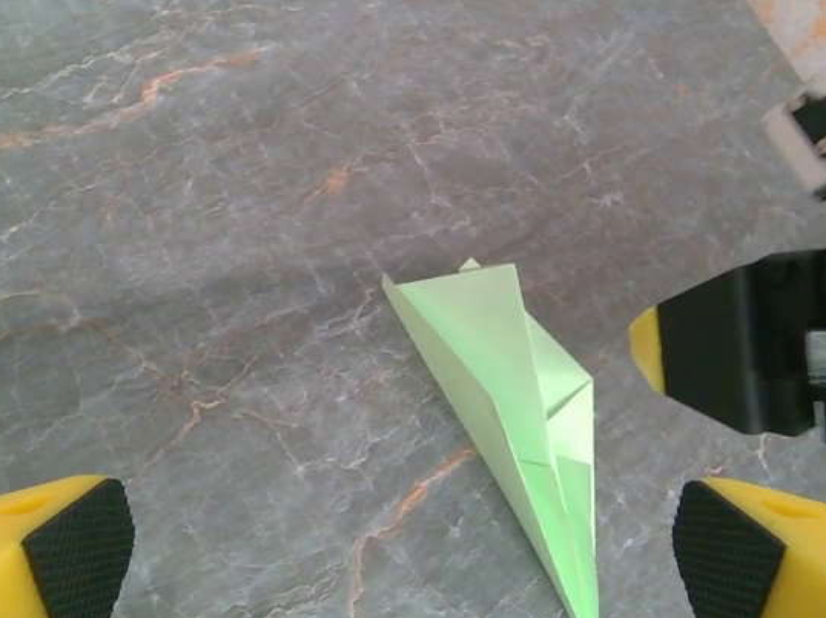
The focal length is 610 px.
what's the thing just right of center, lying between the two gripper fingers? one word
Plane
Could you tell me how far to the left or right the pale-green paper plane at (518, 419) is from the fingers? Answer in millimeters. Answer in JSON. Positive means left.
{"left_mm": -57}
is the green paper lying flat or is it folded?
It's folded.
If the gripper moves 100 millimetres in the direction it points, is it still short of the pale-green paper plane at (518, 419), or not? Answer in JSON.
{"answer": true}
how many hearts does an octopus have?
An octopus has three hearts.
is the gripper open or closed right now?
The gripper is open, with its fingers spread wide apart.
